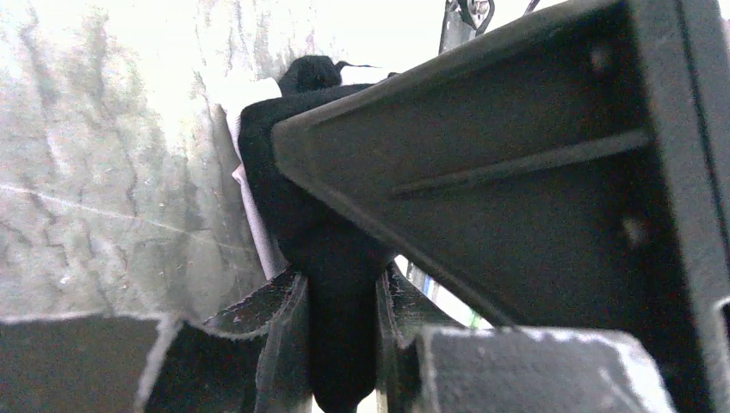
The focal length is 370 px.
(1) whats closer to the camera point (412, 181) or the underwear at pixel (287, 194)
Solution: Point (412, 181)
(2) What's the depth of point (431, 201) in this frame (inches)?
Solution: 3.2 in
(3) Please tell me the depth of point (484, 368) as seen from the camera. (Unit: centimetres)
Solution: 3.1 cm
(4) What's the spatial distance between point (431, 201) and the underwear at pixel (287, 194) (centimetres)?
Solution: 4.5 cm
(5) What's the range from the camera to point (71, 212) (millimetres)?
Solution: 72 mm
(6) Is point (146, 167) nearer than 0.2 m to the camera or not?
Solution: Yes
